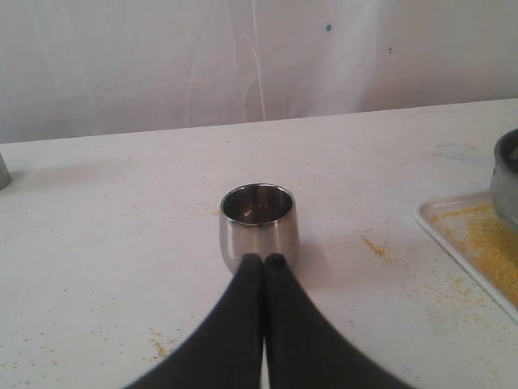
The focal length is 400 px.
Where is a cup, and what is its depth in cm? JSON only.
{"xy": [257, 212], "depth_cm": 38.6}
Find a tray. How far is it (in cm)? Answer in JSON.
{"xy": [463, 223], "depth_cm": 43.0}
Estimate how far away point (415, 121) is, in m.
0.679
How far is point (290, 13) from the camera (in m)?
0.704
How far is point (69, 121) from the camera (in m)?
0.780
